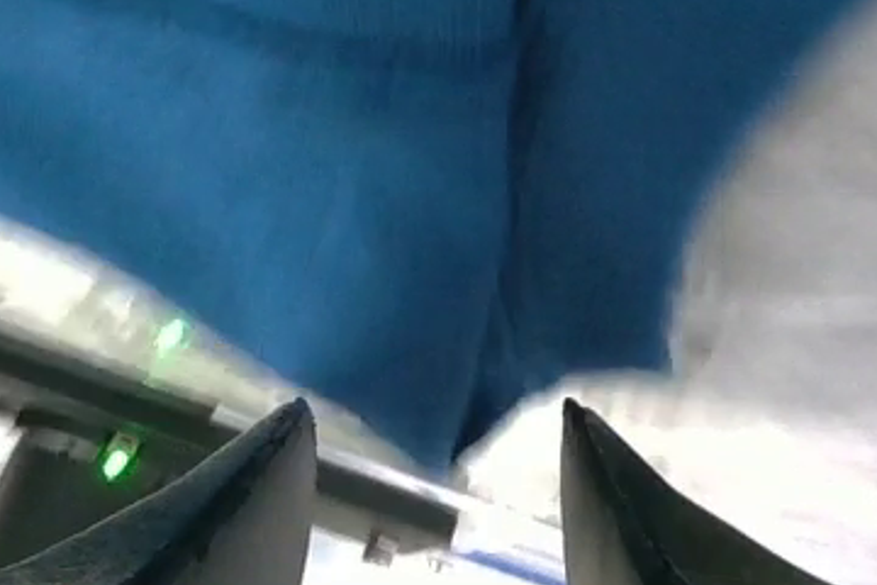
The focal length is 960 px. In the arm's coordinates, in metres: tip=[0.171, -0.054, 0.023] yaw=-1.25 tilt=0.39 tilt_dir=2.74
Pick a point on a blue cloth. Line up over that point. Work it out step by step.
Blue cloth: pixel (381, 35)
Where the gripper would land: (433, 423)
Offset right in the image ≈ -0.006 m
Offset up in the image ≈ 0.073 m
Image right, in the arm's axes = (cos(yaw), sin(yaw)) = (cos(-1.25), sin(-1.25)) = (0.315, -0.949)
Image up, in the arm's axes = (-sin(yaw), cos(yaw)) = (0.949, 0.315)
Move = offset right · image right + offset up · image up = -0.006 · (0.315, -0.949) + 0.073 · (0.949, 0.315) = (0.067, 0.029) m
Goal = tip + move = (0.171, -0.054) + (0.067, 0.029) = (0.238, -0.025) m
Distance to move = √(0.067² + 0.029²) = 0.073 m
Already lined up (within 0.02 m)? 0.073 ≥ 0.02, so no
